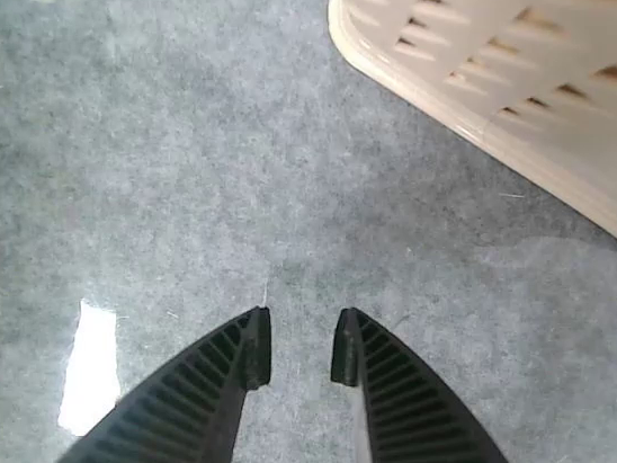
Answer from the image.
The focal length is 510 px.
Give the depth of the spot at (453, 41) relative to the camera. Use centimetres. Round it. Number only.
11

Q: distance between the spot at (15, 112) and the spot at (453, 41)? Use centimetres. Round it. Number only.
14

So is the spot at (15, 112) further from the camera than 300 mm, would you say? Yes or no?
no

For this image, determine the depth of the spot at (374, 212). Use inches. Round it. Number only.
6

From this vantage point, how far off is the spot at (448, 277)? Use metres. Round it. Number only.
0.17

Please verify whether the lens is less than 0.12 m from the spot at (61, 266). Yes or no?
no

